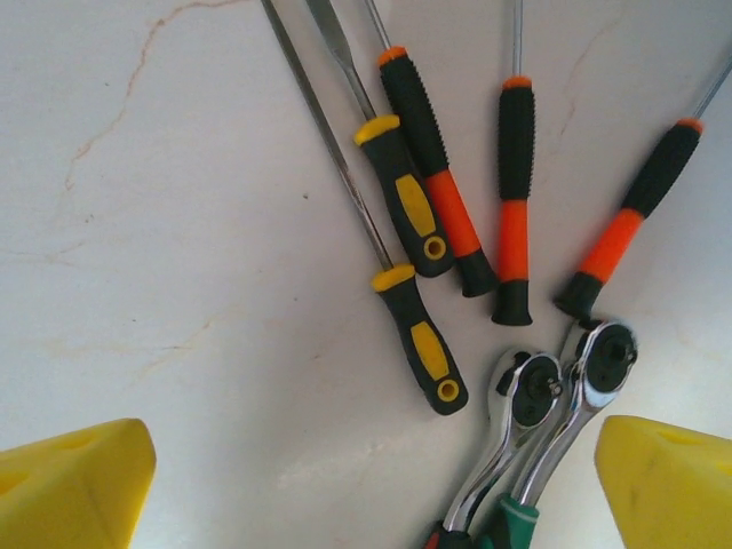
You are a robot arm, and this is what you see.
**Question:** Does pixel (453, 439) lie beyond 3.1 inches of the camera? Write 1 for yes and 0 for no.
**Answer:** 1

**Question:** Does pixel (132, 347) lie beyond 8 inches of the camera? Write 1 for yes and 0 for no.
**Answer:** 0

**Question:** Does pixel (18, 23) lie beyond 10 inches of the camera? Write 1 for yes and 0 for no.
**Answer:** 0

**Question:** Does pixel (175, 50) lie beyond 2.5 inches of the camera? Write 1 for yes and 0 for no.
**Answer:** 1

**Question:** Does pixel (466, 120) lie beyond 11 inches of the camera? Write 1 for yes and 0 for no.
**Answer:** 0

**Question:** Does pixel (143, 276) lie beyond 10 inches of the camera? Write 1 for yes and 0 for no.
**Answer:** 0

**Question:** Distance of pixel (428, 313) from the lens? Report lengths in inches.
**Answer:** 6.7

